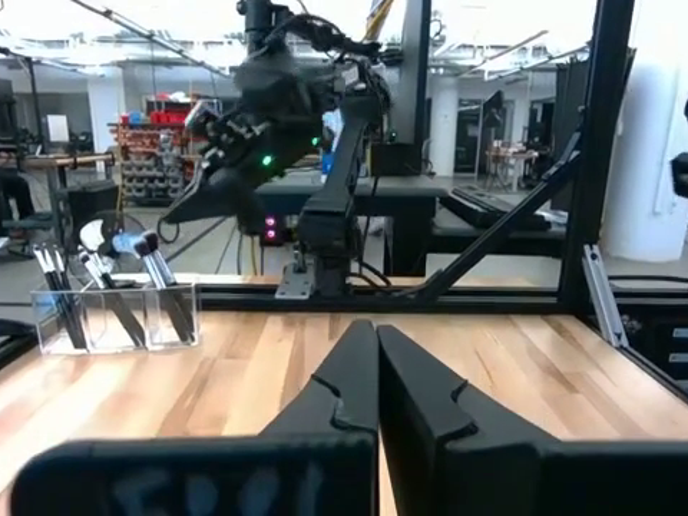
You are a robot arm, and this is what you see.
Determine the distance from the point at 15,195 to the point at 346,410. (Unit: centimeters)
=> 456.6 centimeters.
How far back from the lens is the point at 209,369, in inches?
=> 20.0 inches.
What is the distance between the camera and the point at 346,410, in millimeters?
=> 65 millimeters.
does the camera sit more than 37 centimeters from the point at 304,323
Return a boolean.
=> True
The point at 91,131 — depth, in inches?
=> 178.7 inches.
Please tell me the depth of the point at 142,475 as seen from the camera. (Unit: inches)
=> 1.4 inches.
